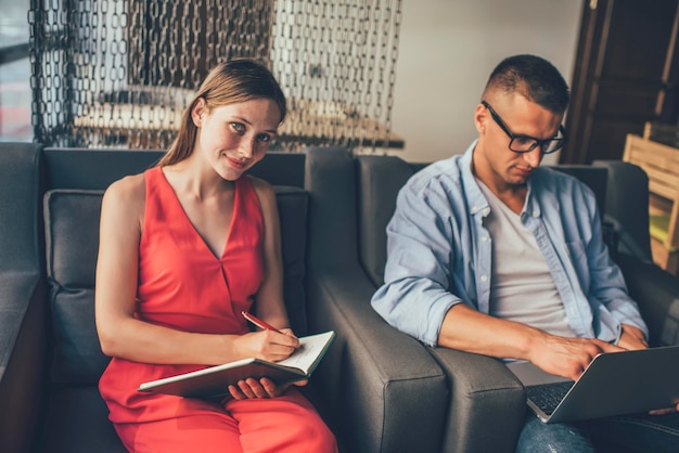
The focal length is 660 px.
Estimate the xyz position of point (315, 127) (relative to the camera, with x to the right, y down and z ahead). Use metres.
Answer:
(-0.09, -0.35, 2.35)

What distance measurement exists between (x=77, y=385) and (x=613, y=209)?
1760mm

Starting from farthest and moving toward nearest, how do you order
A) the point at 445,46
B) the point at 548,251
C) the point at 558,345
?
the point at 445,46
the point at 548,251
the point at 558,345

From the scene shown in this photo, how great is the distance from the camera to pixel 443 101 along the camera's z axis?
454cm

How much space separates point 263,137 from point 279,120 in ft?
0.19

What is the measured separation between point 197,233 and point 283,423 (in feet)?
1.50

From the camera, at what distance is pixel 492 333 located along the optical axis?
1.49m

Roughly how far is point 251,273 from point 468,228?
1.93ft

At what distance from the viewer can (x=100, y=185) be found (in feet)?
5.65

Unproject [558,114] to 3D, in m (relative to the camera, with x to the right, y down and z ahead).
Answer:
(0.55, -0.28, 1.66)

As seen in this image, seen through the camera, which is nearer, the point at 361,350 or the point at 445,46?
the point at 361,350

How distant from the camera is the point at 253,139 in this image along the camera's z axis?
4.81ft

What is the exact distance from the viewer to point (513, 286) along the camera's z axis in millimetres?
1767

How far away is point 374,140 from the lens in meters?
2.38

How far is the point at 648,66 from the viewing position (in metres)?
4.91

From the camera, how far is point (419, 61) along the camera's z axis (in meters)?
4.42

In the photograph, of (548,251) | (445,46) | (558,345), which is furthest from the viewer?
(445,46)

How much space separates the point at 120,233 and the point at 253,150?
13.2 inches

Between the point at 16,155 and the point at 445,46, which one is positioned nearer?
the point at 16,155

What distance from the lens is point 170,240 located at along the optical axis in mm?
1447

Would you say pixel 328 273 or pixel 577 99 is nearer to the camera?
pixel 328 273

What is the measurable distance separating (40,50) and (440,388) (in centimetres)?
142

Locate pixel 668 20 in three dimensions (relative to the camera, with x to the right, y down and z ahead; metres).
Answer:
(2.42, -1.52, 4.88)
